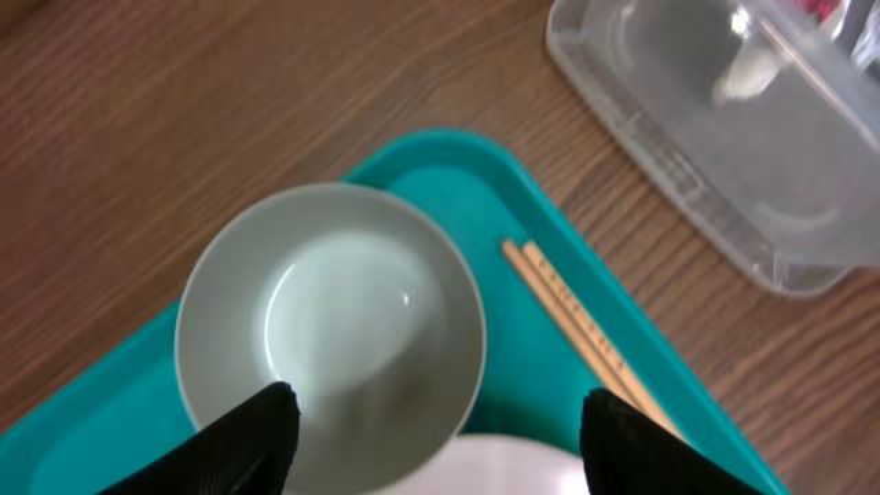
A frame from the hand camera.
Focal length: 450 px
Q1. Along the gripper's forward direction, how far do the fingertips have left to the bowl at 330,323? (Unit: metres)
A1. Looks like 0.107 m.

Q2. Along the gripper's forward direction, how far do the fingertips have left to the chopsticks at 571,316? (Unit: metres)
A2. Looks like 0.105 m.

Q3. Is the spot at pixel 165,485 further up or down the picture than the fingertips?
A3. The spot at pixel 165,485 is further down in the picture.

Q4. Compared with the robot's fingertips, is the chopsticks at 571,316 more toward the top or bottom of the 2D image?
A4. The chopsticks at 571,316 is nearer the top of the 2D image than the robot's fingertips.

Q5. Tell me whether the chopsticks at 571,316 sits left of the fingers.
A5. nope

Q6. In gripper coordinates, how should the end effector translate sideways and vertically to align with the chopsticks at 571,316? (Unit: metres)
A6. The gripper should go 0.062 m right and 0.050 m down.

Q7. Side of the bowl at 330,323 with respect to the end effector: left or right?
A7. It's left for the bowl at 330,323.

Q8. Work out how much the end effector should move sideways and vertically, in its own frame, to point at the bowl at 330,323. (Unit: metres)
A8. To line the gripper up with the bowl at 330,323 in its own frame, it should move 0.053 m left and 0.056 m down.

